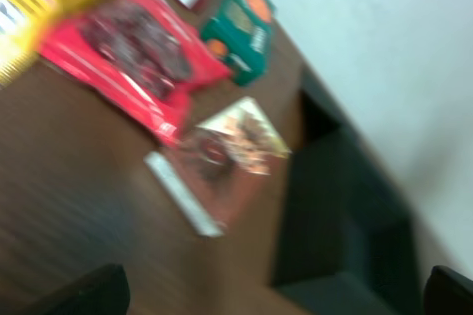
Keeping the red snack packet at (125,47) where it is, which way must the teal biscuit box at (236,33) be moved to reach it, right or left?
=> Left.
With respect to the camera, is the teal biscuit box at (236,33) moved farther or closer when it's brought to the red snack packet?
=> Closer.
